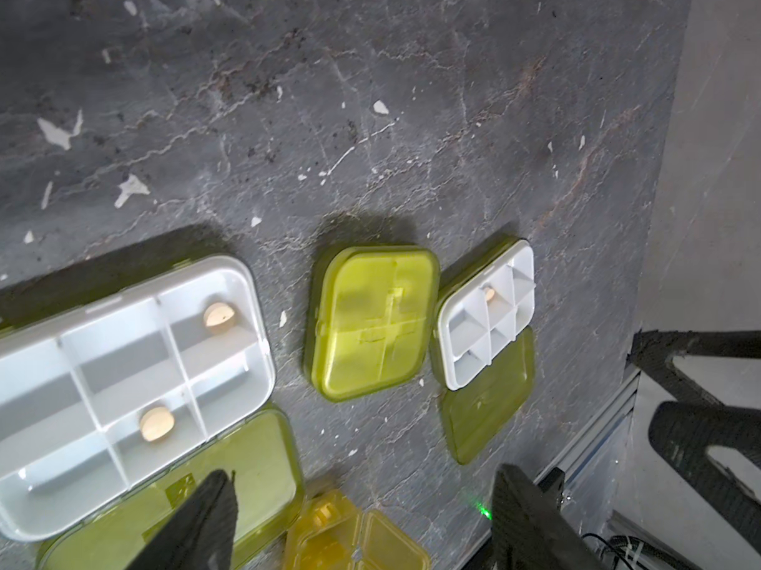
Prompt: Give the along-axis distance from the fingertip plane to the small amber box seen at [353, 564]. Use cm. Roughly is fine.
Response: 7

